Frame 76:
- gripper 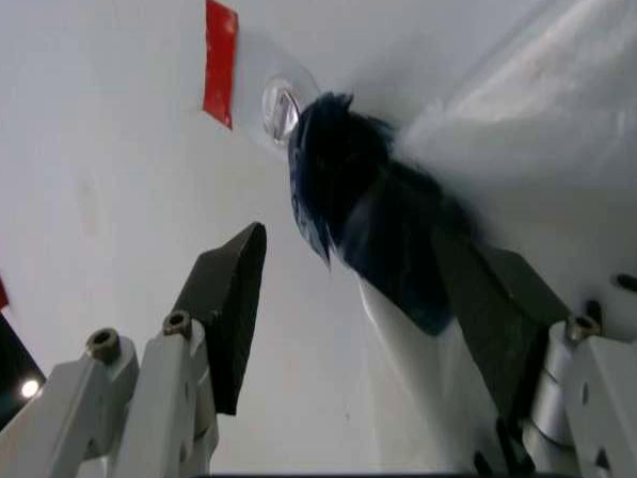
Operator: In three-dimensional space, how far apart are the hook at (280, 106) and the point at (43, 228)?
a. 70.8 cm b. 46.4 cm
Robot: b
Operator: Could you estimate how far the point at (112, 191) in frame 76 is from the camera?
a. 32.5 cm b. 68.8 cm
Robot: a
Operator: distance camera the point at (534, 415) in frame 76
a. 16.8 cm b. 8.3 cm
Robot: b
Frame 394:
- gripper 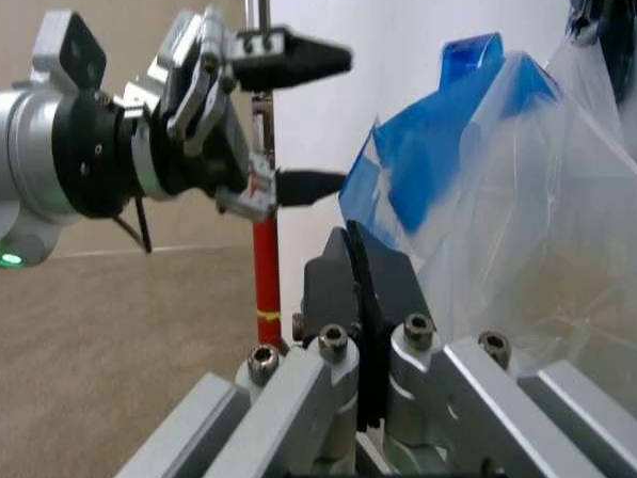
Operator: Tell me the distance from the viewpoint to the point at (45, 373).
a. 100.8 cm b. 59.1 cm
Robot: a
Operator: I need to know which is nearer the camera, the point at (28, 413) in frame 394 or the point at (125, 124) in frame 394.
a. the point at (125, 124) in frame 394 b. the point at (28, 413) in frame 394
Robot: a
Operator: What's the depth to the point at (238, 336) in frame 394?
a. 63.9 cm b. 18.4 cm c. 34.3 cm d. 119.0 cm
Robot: d
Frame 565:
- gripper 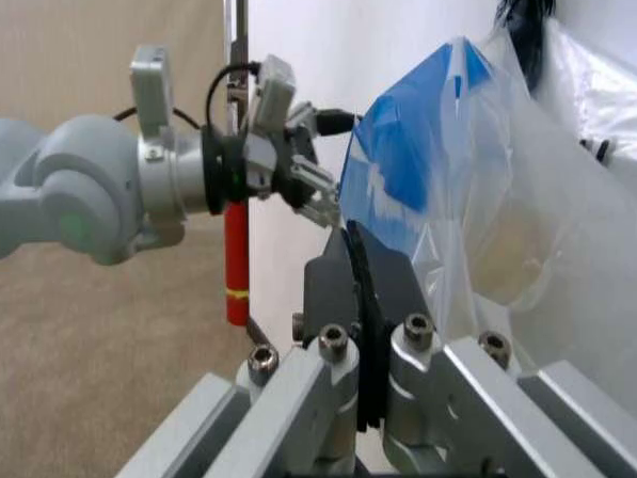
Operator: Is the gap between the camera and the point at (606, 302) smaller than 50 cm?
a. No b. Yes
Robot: b
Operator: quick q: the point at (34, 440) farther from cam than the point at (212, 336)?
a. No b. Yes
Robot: a
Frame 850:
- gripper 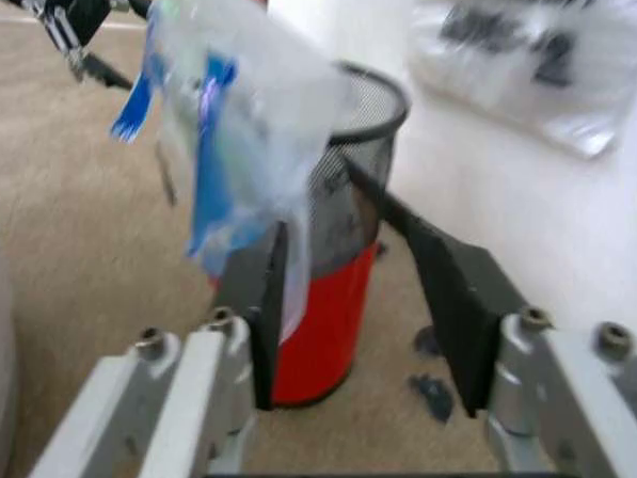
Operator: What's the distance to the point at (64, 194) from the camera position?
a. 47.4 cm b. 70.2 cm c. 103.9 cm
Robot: b
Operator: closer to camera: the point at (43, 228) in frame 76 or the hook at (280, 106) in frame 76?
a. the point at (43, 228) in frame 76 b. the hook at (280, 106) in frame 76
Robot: b
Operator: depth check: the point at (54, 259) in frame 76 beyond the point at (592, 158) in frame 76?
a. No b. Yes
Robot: b
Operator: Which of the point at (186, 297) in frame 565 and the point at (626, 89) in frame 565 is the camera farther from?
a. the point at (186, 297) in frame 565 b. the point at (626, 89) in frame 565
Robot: a
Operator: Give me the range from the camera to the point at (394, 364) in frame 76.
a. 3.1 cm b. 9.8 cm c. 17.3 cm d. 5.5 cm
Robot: c
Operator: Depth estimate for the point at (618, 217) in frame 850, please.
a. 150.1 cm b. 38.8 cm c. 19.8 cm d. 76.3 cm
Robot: b
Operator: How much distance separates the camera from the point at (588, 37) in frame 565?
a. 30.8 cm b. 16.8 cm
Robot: a
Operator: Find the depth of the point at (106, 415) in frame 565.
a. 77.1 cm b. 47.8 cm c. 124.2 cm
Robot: a
